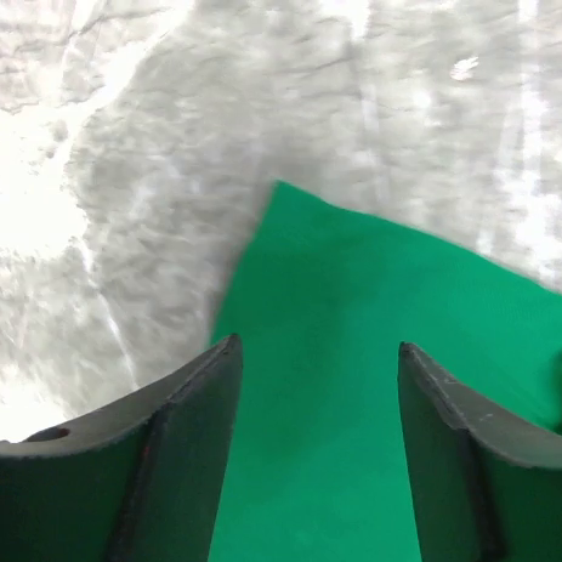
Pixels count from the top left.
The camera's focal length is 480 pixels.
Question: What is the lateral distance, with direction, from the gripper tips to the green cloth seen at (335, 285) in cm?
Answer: 0.4 cm right

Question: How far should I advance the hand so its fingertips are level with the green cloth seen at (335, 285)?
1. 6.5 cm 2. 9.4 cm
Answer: 1.

